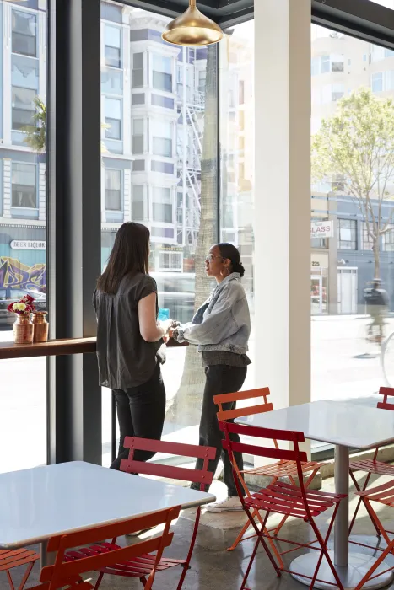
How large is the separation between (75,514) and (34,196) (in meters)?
3.01

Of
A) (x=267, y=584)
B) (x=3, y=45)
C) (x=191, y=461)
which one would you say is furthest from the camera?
(x=191, y=461)

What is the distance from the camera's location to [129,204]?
18.7ft

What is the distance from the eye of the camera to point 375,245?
24.0 feet

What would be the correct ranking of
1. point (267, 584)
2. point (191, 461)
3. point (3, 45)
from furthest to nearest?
point (191, 461)
point (3, 45)
point (267, 584)

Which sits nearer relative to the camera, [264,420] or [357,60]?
[264,420]

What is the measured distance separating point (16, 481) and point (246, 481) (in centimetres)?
310

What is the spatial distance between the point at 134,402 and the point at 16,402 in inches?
36.9

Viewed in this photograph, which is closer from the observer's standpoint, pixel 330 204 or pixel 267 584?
pixel 267 584

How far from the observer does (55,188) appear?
17.2 ft

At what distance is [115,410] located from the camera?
17.5 ft

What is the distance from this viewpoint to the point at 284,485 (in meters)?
4.01

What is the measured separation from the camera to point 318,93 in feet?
22.2

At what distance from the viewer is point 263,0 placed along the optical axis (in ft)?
18.6

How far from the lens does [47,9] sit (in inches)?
206

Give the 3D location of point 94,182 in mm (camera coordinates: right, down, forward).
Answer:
(-712, -786, 5230)

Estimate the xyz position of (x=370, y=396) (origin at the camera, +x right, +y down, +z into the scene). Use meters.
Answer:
(1.67, 0.98, 7.20)

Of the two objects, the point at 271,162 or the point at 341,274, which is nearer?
the point at 271,162

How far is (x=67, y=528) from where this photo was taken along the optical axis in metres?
2.45

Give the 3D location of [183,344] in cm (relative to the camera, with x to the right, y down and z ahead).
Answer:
(-10, 35, 533)

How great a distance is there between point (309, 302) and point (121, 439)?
6.04 ft

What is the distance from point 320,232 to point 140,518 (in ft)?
15.7

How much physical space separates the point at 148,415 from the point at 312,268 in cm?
256
